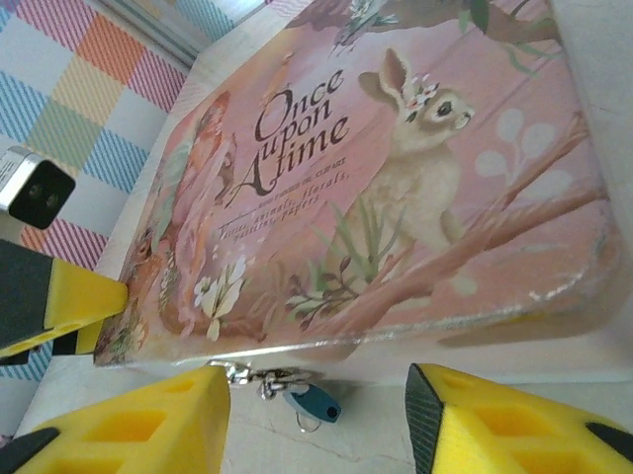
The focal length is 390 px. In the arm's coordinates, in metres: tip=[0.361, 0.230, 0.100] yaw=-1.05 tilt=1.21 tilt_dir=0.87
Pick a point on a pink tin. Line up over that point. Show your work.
Pink tin: pixel (415, 197)
Where the gripper would land: (328, 387)
Error right in the picture ≈ 0.033 m
Error up in the picture ≈ 0.041 m
Picture right, in the arm's axes = (cos(yaw), sin(yaw)) = (cos(-1.05), sin(-1.05)) = (0.498, -0.867)
Picture up, in the arm's axes = (-sin(yaw), cos(yaw)) = (0.867, 0.498)
Move = error right · picture right + error up · picture up = 0.033 · (0.498, -0.867) + 0.041 · (0.867, 0.498) = (0.052, -0.008) m
New position = tip + move = (0.361, 0.230) + (0.052, -0.008) = (0.413, 0.222) m
Distance to move = √(0.052² + (-0.008)²) = 0.053 m
Lined up already (within 0.02 m)? 0.053 ≥ 0.02, so no
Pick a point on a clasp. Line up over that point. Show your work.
Clasp: pixel (255, 375)
Where the gripper would land: (328, 387)
Error right in the picture ≈ -0.057 m
Error up in the picture ≈ 0.019 m
Picture right, in the arm's axes = (cos(yaw), sin(yaw)) = (cos(-1.05), sin(-1.05)) = (0.498, -0.867)
Picture up, in the arm's axes = (-sin(yaw), cos(yaw)) = (0.867, 0.498)
Move = error right · picture right + error up · picture up = -0.057 · (0.498, -0.867) + 0.019 · (0.867, 0.498) = (-0.012, 0.059) m
New position = tip + move = (0.361, 0.230) + (-0.012, 0.059) = (0.349, 0.289) m
Distance to move = √((-0.012)² + 0.059²) = 0.060 m
Lined up already (within 0.02 m)? 0.060 ≥ 0.02, so no
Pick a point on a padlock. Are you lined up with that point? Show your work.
Padlock: pixel (313, 403)
Where the gripper would land: (328, 387)
Error right in the picture ≈ -0.061 m
Error up in the picture ≈ 0.015 m, after correcting for the viewing angle (in raw pixels, the point is below the landing spot)
Picture right, in the arm's axes = (cos(yaw), sin(yaw)) = (cos(-1.05), sin(-1.05)) = (0.498, -0.867)
Picture up, in the arm's axes = (-sin(yaw), cos(yaw)) = (0.867, 0.498)
Move = error right · picture right + error up · picture up = -0.061 · (0.498, -0.867) + 0.015 · (0.867, 0.498) = (-0.017, 0.060) m
New position = tip + move = (0.361, 0.230) + (-0.017, 0.060) = (0.344, 0.290) m
Distance to move = √((-0.017)² + 0.060²) = 0.062 m
Lined up (within 0.02 m)? 0.062 ≥ 0.02, so no
